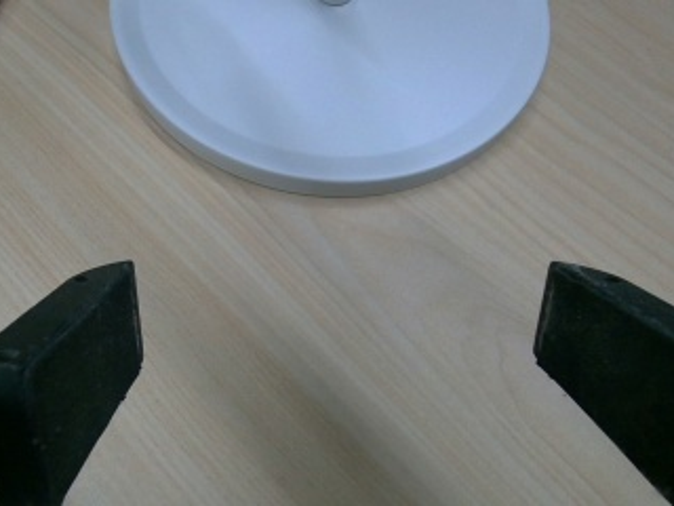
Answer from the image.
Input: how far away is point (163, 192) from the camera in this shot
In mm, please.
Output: about 184 millimetres
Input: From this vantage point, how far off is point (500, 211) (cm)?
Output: about 20.1 centimetres
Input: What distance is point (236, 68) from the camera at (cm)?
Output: about 19.7 centimetres
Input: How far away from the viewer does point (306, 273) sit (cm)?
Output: about 18.0 centimetres
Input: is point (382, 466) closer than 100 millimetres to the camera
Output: no
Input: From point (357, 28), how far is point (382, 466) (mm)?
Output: about 186 millimetres
